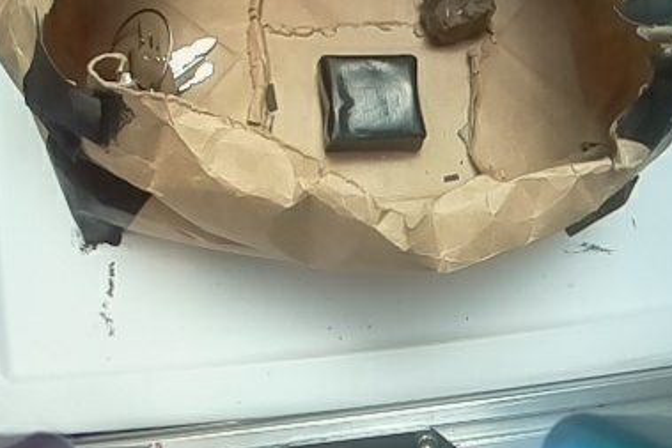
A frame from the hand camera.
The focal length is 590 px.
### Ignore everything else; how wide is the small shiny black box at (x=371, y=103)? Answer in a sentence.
My estimate is 1.8 in.

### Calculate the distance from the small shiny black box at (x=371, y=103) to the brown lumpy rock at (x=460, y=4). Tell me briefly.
Around 2.5 in, point to point.

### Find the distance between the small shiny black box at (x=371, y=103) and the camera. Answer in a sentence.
The camera is 11.0 in from the small shiny black box at (x=371, y=103).

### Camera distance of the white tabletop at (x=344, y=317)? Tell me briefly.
Roughly 11.3 in from the viewpoint.

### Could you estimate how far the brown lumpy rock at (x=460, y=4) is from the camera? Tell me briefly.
Roughly 10.7 in from the viewpoint.

